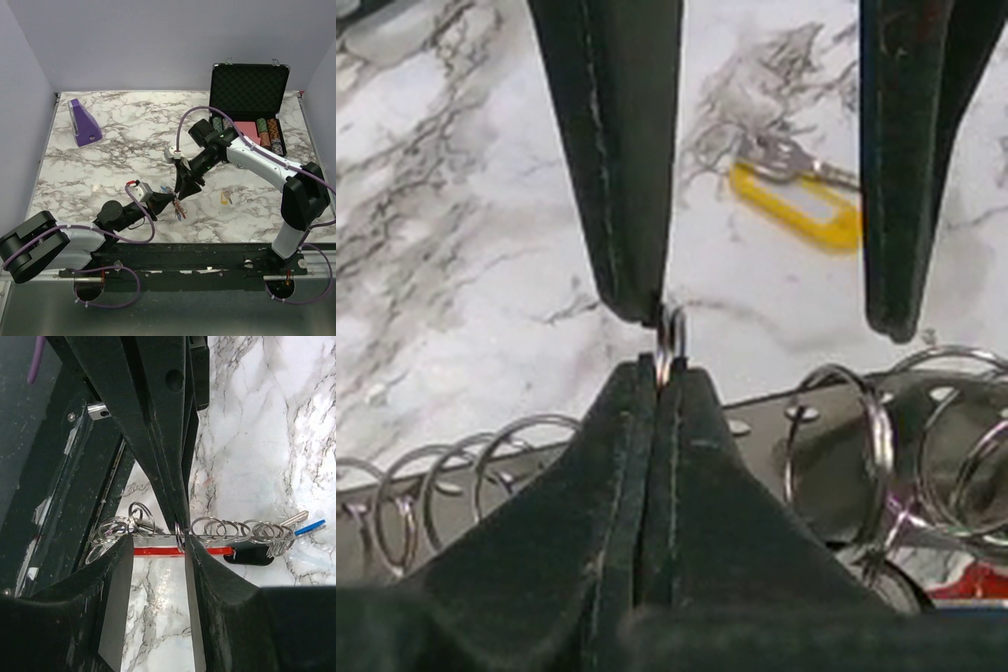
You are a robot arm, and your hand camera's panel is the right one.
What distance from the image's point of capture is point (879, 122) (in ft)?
0.41

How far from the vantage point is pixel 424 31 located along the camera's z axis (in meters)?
0.41

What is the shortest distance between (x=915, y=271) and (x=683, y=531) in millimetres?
55

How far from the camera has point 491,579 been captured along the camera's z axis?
8.5 cm

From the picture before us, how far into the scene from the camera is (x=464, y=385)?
31.2 cm

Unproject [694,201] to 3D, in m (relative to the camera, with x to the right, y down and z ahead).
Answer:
(0.007, -0.042, 0.369)

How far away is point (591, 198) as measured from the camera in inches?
5.48

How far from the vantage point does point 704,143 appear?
0.39 meters

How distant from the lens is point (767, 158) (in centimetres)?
38.5

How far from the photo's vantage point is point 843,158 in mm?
393

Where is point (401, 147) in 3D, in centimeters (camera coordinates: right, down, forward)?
(-8.3, -5.9, 36.7)

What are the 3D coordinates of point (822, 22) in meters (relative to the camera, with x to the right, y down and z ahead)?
(0.057, -0.120, 0.444)

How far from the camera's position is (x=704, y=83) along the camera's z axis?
0.41 meters

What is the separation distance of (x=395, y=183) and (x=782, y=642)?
33.8 cm
